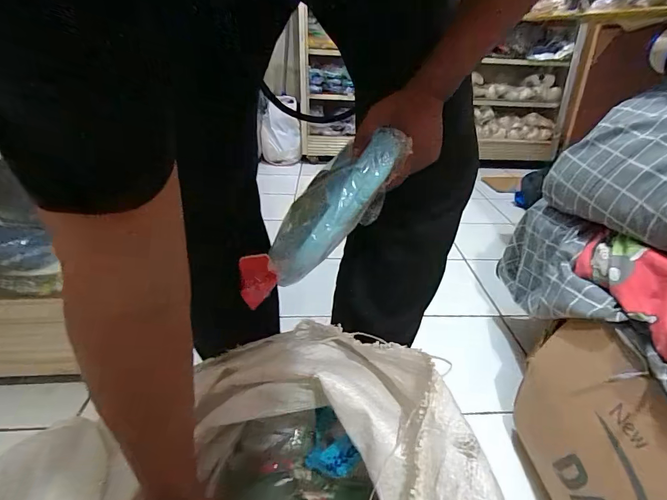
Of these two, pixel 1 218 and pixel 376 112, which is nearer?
pixel 376 112

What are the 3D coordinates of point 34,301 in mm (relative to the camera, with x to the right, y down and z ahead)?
(-506, 88, 694)

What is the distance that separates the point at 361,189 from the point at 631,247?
45.4 cm

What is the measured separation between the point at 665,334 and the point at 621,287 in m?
0.111

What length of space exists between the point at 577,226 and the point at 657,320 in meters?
0.274

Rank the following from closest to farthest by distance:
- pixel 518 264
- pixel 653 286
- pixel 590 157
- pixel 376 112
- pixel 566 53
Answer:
pixel 376 112
pixel 653 286
pixel 590 157
pixel 518 264
pixel 566 53

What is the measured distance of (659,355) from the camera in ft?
1.428

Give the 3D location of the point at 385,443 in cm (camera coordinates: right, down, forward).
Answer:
(5.3, 19.3, 38.0)

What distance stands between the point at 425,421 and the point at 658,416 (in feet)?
1.007

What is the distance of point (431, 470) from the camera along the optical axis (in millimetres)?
337

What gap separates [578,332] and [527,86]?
2.241m

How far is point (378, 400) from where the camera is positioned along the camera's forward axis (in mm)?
409

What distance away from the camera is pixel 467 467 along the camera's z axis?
32.3 cm

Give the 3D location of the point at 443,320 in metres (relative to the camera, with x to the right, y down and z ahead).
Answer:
(0.292, 0.184, 0.989)

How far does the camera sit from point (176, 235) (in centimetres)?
29.1

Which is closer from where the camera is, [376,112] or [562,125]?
[376,112]

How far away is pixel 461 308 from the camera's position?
1.090 meters

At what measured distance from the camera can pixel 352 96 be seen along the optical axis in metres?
2.198

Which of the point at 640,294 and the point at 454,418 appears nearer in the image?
the point at 454,418

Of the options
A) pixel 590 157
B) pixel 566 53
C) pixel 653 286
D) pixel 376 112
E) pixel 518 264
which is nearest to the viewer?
pixel 376 112

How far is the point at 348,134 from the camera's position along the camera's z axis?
2307mm

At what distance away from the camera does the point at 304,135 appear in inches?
86.64

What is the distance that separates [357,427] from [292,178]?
193.5 cm
